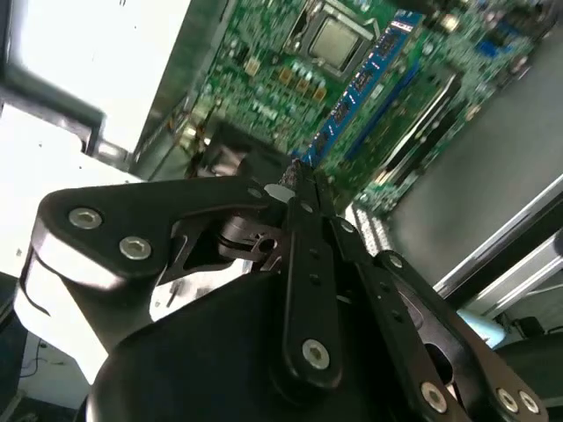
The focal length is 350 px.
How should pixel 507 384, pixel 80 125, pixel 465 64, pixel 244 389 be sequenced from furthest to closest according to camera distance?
pixel 465 64 → pixel 80 125 → pixel 507 384 → pixel 244 389

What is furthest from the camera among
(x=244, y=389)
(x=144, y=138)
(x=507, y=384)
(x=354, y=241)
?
(x=144, y=138)

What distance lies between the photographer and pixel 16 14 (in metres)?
0.177

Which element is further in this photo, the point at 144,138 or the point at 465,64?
the point at 465,64

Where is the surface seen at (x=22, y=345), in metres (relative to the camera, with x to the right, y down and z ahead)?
(-1.363, 0.724, 1.821)

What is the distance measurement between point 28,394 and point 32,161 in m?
2.601

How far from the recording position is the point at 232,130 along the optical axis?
0.297 m

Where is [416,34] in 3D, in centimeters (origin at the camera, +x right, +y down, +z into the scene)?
(12.0, -15.2, 30.3)

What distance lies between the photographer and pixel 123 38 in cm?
18.2

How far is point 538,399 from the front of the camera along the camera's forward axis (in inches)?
3.45

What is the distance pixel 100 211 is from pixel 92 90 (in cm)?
15.2

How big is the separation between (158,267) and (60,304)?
2.3cm

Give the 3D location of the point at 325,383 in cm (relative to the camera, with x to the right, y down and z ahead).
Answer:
(0.8, 3.1, 6.2)

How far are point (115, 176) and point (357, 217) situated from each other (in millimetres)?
246

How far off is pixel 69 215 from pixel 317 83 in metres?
0.292

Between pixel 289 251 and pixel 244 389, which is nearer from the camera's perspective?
pixel 244 389

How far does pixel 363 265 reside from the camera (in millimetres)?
103

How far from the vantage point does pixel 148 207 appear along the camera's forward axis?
0.087 meters

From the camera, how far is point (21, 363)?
190.9cm

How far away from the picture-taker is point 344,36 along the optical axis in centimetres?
30.2

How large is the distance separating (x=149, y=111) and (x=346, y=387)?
0.187 metres

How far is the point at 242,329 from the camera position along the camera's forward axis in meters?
0.073

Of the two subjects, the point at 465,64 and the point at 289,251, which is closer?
the point at 289,251
